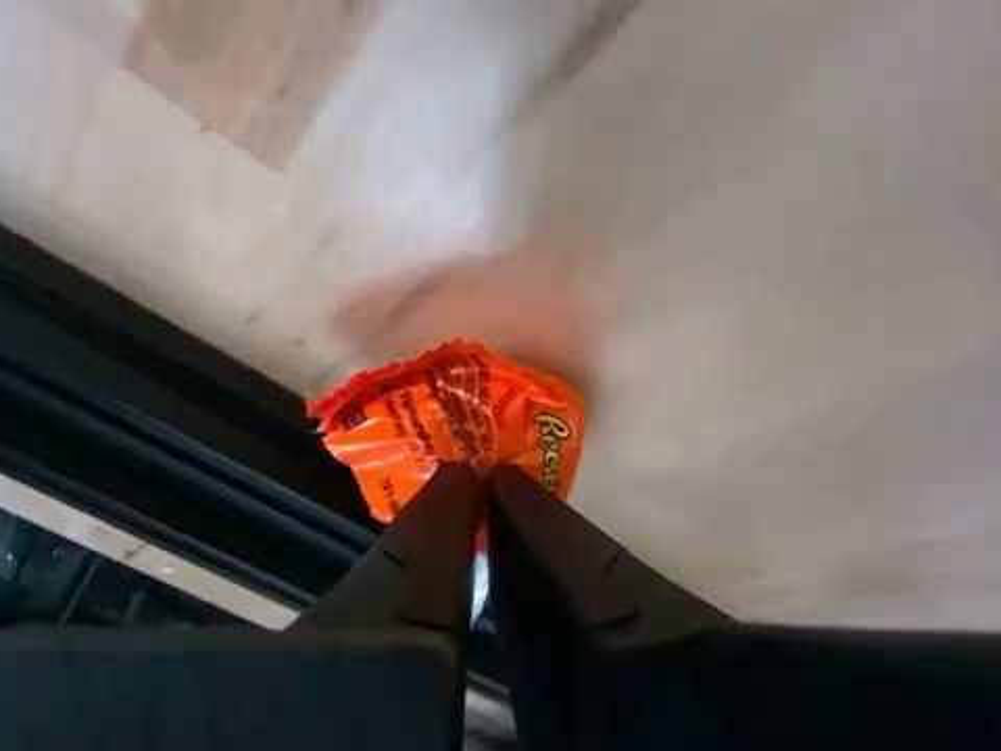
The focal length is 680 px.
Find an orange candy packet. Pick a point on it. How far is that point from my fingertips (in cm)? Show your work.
Where the fingertips would meet: at (484, 499), depth ≈ 11.0 cm
Orange candy packet: at (451, 405), depth ≈ 10.2 cm
Ahead = object depth - fingertip depth = 10.2 - 11.0 = -0.8 cm
Right of the fingertips ≈ -0.6 cm
Down from the fingertips ≈ -1.5 cm
Straight-line distance = √(ahead² + right² + down²) = √((-0.8)² + (-0.6)² + (-1.5)²) = 1.8 cm
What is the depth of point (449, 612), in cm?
6.2
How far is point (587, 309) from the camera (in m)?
0.099
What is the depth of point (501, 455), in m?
0.103
